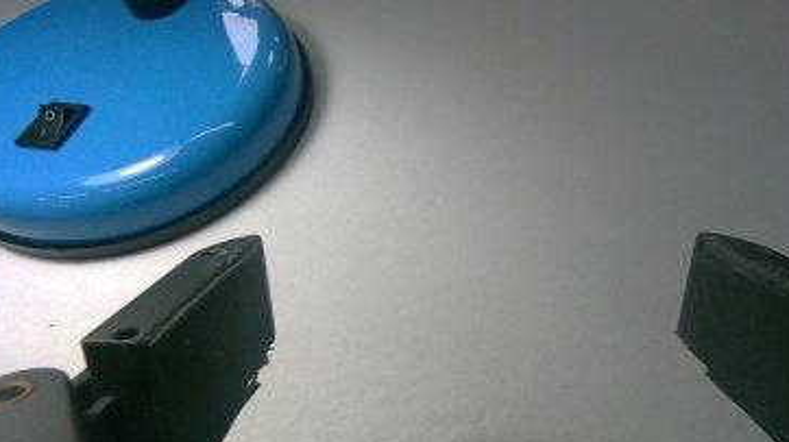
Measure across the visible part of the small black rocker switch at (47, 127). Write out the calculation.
Physical size ≈ 2.0 cm
Endpoints: (31, 147), (69, 103)
Size in pixels = √((69 − 31)² + (147 − 103)²) = 58 px
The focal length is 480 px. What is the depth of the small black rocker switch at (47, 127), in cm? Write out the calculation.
Distance = focal length × physical size / size in pixels = 480 × 2.0 / 58 = 16.6 cm
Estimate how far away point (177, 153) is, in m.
0.156
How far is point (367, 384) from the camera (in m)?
0.134
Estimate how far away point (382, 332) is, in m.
0.142
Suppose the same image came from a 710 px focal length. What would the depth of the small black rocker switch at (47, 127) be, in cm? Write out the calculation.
Distance = focal length × physical size / size in pixels = 710 × 2.0 / 58 = 24.5 cm
